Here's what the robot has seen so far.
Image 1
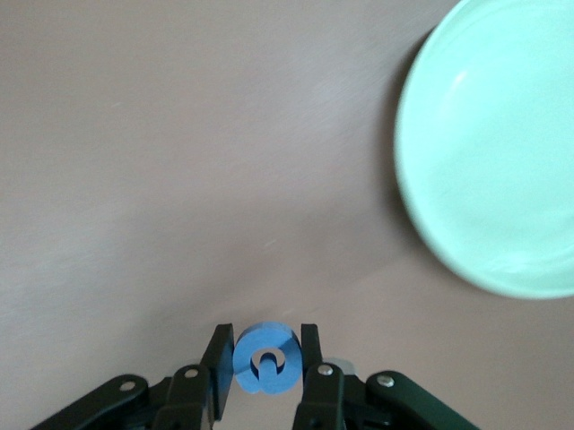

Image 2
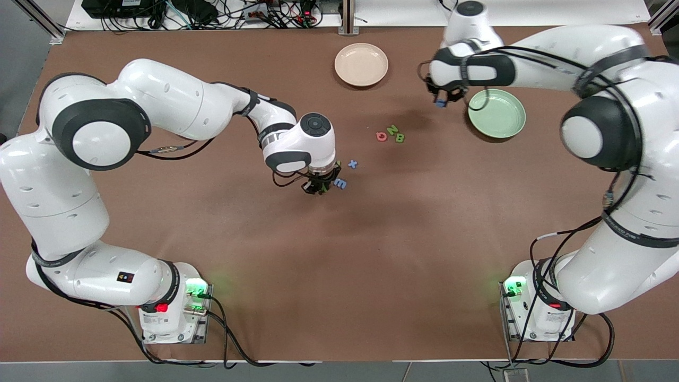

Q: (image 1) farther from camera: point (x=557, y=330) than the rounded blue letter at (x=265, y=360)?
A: yes
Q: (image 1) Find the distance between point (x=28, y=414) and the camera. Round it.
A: 24 cm
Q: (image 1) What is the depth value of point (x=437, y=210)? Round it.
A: 22 cm
